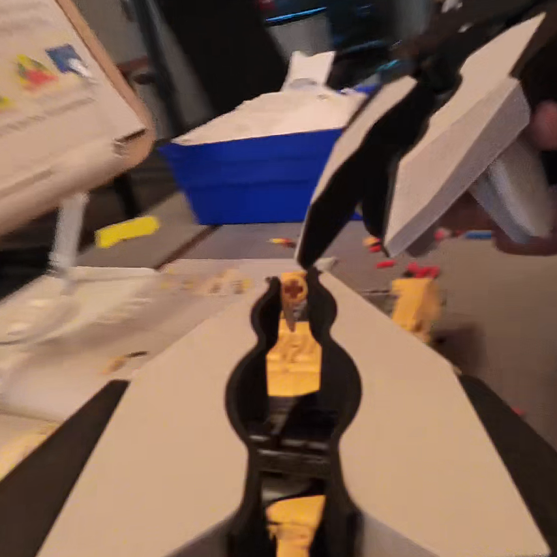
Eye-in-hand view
Input: Please report the distance between the lens and the blue bin at x=252, y=169. Reply in plain English.
Output: Looking through the camera, the blue bin at x=252, y=169 is about 0.602 metres away.
Input: Please report the distance between the lens and point x=24, y=396. Reply in plain English.
Output: Looking through the camera, point x=24, y=396 is about 0.372 metres away.
Input: Please report the distance between the lens and point x=234, y=421. Reply in plain English.
Output: Looking through the camera, point x=234, y=421 is about 0.084 metres away.
Input: Please report the distance between the lens and point x=398, y=192. Reply in plain English.
Output: Looking through the camera, point x=398, y=192 is about 0.153 metres away.
Input: Please report the distance between the lens and point x=186, y=240. Reply in plain English.
Output: Looking through the camera, point x=186, y=240 is about 0.650 metres away.
